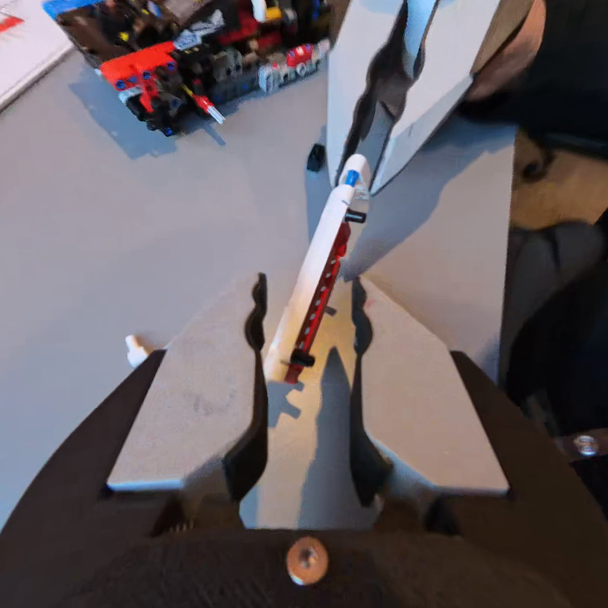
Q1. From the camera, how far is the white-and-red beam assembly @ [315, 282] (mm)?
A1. 148 millimeters.

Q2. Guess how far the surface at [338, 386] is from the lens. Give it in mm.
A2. The depth is 186 millimeters.

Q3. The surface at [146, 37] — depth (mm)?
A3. I'd estimate 223 millimeters.

